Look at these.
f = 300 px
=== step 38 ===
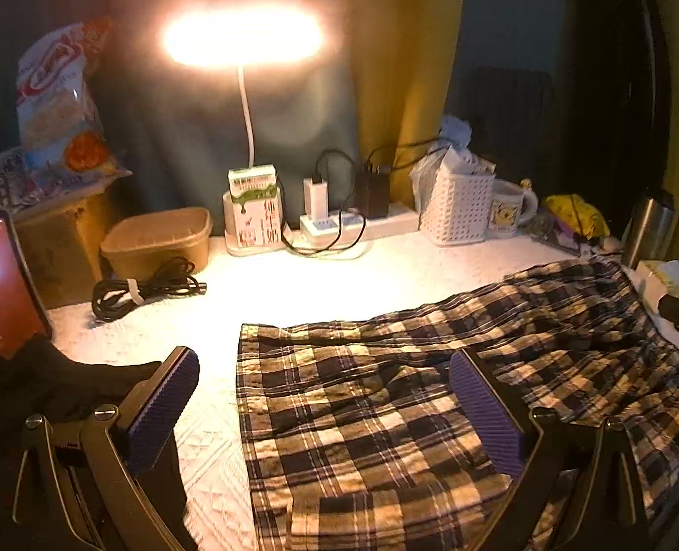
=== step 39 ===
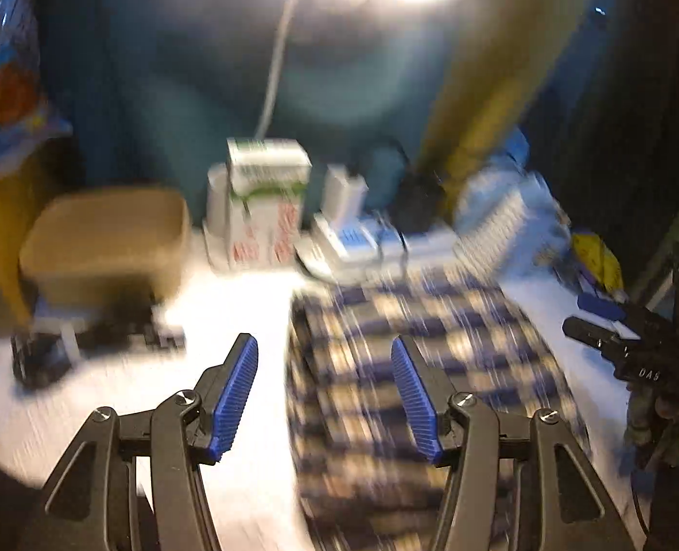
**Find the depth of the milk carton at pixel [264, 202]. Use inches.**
about 9.3 in

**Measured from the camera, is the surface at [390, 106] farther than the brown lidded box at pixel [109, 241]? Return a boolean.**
true

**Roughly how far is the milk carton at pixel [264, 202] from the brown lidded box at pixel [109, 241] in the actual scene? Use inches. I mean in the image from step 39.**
about 5.4 in

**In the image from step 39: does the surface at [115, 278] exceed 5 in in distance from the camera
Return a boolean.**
true

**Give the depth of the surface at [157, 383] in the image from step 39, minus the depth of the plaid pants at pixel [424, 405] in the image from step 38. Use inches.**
-1.6 in

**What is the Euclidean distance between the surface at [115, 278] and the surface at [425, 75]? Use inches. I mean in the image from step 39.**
about 11.9 in

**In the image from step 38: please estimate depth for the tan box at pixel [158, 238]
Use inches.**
about 13.1 in

